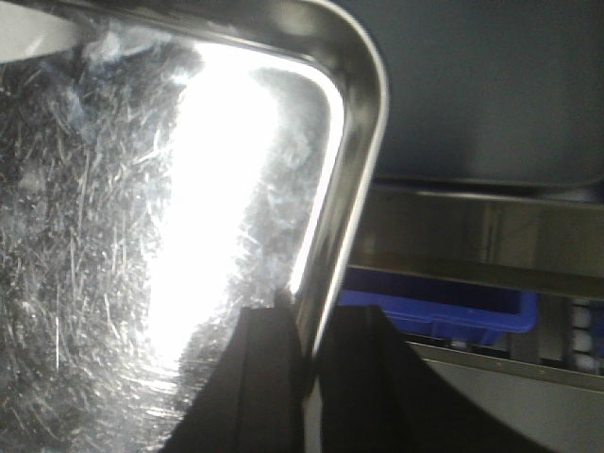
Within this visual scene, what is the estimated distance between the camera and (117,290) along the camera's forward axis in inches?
5.93

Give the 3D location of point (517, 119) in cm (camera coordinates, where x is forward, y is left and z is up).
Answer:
(21.1, -9.6, 4.1)

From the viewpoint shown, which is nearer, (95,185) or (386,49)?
(95,185)

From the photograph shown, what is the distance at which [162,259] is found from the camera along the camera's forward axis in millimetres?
150

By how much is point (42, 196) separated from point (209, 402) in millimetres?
108

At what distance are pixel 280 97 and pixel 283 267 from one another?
5.4 centimetres

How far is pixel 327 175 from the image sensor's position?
14.5 cm

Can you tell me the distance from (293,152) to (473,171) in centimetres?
9.5

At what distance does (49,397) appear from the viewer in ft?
0.493

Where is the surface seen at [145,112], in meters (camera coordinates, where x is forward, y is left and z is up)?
(0.153, 0.051, 0.032)

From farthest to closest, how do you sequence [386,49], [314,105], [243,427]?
[386,49] → [314,105] → [243,427]

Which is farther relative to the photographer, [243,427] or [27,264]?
[27,264]

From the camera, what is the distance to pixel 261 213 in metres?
0.149

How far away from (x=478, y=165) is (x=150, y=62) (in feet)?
0.459

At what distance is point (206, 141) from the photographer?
151 millimetres

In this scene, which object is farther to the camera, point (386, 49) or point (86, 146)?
point (386, 49)

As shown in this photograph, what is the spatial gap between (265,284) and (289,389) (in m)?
0.065

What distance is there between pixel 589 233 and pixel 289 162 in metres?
0.124

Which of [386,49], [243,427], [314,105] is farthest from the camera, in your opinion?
[386,49]

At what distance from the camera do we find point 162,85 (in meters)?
0.153

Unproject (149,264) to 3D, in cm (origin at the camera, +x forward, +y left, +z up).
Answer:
(15.0, 4.9, -1.7)

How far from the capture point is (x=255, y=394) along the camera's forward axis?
0.268ft

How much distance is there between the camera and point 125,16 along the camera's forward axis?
0.154 m
